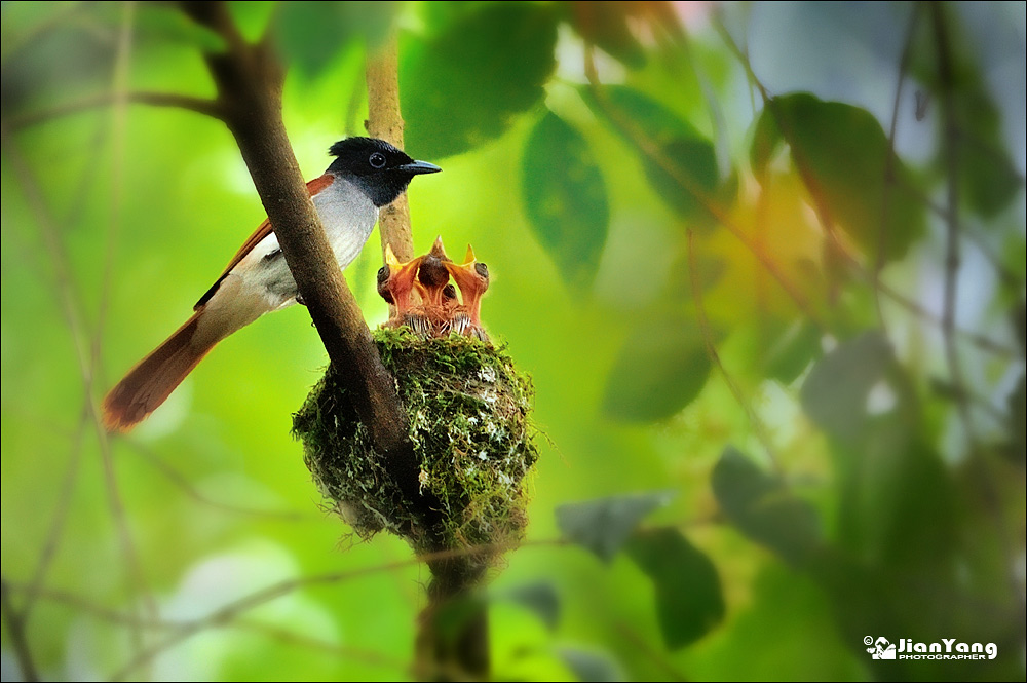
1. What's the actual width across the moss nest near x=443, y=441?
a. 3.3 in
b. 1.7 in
a
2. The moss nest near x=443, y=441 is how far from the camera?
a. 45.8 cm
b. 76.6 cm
a
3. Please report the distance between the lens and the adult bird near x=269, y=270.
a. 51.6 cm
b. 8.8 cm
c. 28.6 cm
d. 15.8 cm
a
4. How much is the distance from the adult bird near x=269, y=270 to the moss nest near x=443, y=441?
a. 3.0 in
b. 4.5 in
b
